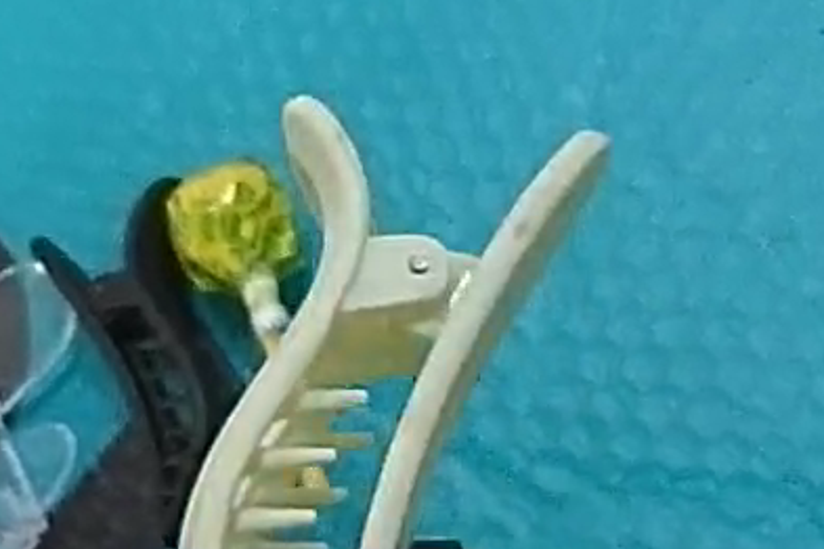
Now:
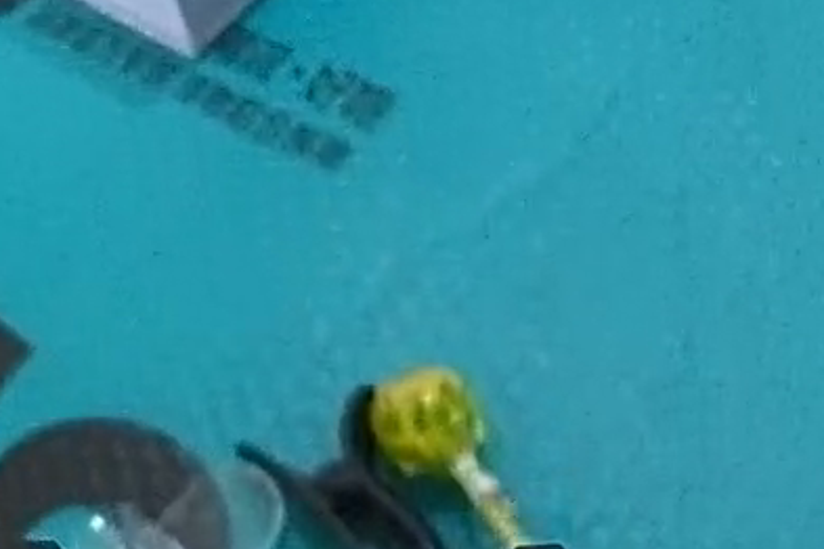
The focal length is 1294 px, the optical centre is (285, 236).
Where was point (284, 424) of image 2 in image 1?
[96, 209]
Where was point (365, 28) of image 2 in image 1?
out of view
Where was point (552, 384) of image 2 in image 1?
[401, 183]
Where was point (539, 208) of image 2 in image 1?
out of view
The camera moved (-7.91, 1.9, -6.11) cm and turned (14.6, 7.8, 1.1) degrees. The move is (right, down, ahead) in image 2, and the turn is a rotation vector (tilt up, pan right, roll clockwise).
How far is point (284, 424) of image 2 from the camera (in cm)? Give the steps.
In image 1: (96, 209)
Lens distortion: small
With the camera's turn undone = (96, 209) rotated by (-14.6, -7.8, -1.1) degrees = (-95, 555)
Disparity in x = -95 − 284 = -379 px
Pixels from centre = -95 − 285 = -380 px
Depth = (focal length × move right − pixels from centre × move ahead) ÷ disparity = (1294 × (-7.91) − (-380) × (-6.11)) ÷ (-379) = (-10235.54 − 2321.8) ÷ (-379) = -12557.34 ÷ (-379) = 33.1 cm
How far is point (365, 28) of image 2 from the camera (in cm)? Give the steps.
In image 1: out of view, so can't triangulate
Estimated depth ≈ 40.7 cm
